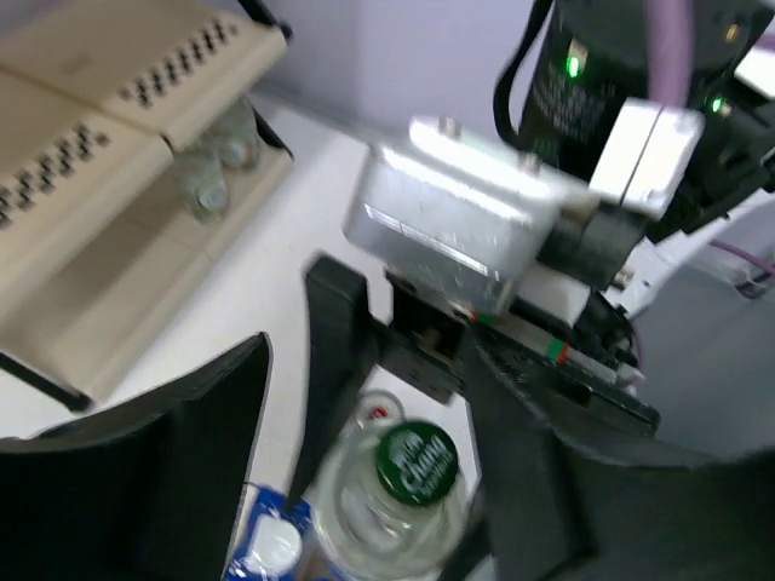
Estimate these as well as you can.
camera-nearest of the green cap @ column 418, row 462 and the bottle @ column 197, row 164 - the green cap
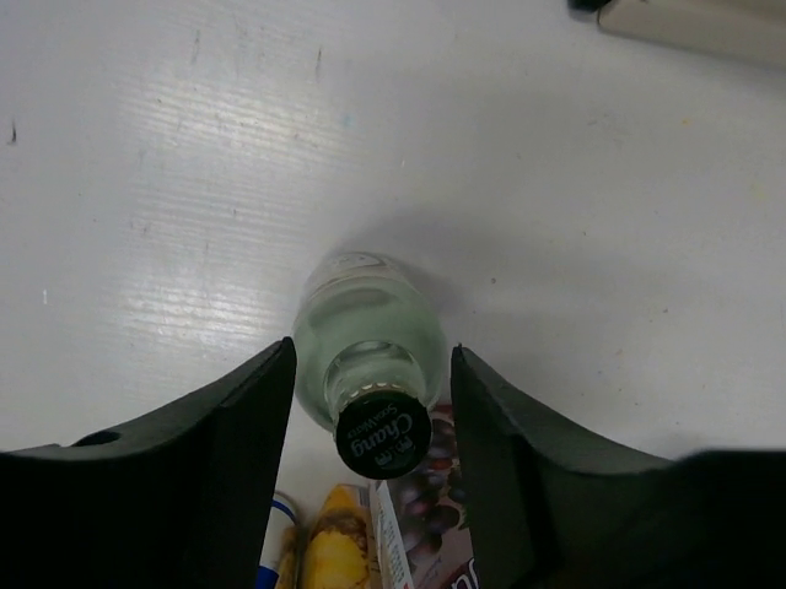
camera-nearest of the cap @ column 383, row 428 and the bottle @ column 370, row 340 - the cap
